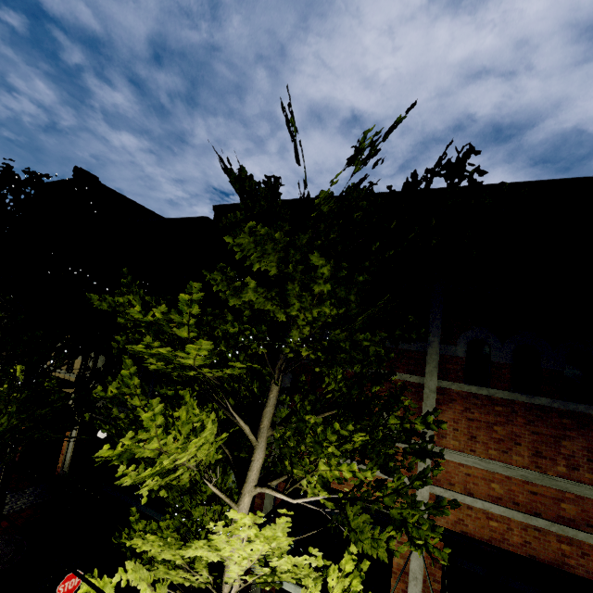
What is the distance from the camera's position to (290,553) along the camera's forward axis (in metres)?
8.51

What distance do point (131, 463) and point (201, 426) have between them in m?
9.85

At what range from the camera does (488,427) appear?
702 centimetres

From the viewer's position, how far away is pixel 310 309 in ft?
13.7

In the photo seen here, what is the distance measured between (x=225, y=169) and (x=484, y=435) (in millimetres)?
8169

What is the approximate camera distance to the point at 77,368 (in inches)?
537

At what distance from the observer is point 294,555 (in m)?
8.46

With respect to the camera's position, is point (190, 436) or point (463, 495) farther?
point (463, 495)

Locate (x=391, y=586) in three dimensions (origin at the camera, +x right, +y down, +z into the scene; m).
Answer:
(2.30, 7.00, 7.17)

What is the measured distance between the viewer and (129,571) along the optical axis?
13.0ft

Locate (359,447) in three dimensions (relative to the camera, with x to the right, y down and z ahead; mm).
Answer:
(957, 2305, 4539)

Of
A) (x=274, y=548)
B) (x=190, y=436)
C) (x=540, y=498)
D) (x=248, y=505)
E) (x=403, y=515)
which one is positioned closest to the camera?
(x=403, y=515)

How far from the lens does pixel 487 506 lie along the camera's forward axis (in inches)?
263

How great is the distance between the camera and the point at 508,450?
6797 millimetres

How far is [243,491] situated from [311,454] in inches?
64.0

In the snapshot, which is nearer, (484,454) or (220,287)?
(220,287)

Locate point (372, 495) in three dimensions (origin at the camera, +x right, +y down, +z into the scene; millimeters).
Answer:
(984, 2590, 3863)

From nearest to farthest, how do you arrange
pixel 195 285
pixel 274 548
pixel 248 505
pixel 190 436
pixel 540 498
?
pixel 195 285, pixel 190 436, pixel 274 548, pixel 248 505, pixel 540 498

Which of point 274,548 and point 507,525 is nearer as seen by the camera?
point 274,548

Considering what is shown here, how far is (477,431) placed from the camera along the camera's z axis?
7.10m

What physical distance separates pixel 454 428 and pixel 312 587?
4.67 m

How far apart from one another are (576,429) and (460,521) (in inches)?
129

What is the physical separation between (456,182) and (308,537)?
9505 mm
